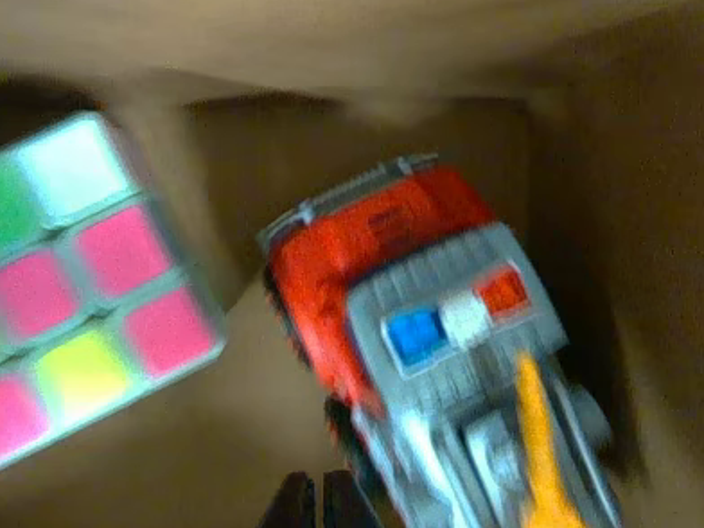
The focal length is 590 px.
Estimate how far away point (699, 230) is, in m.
0.13
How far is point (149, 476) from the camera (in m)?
0.18
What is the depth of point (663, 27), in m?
0.14
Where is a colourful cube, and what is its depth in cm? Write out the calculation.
Position in the image: (29, 295)
Edge pixels: (14, 261), (48, 332)
Apparent span = sqrt((48 - 14)^2 + (332 - 261)^2) = 79 px
Physical span ≈ 1.5 cm
Distance from the camera = focal length * physical span / apparent span = 590 * 1.5 / 79 = 11.2 cm
